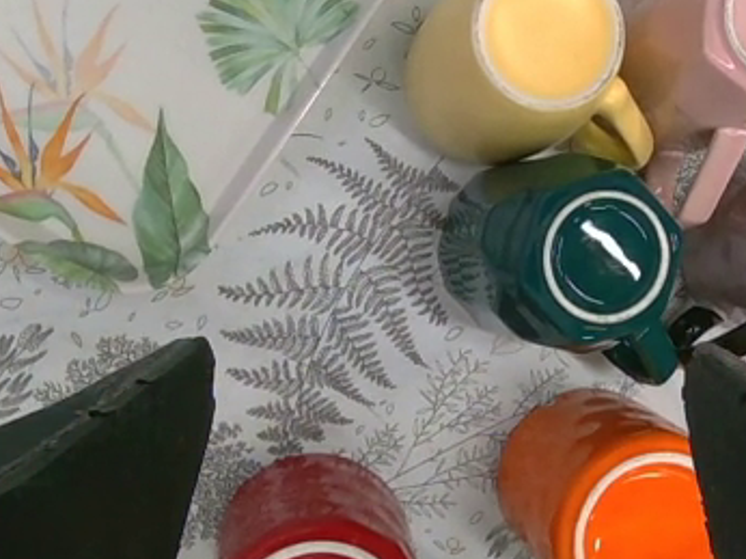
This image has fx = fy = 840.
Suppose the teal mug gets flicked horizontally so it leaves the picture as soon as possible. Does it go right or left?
right
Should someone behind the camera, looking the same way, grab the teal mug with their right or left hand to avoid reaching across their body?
right
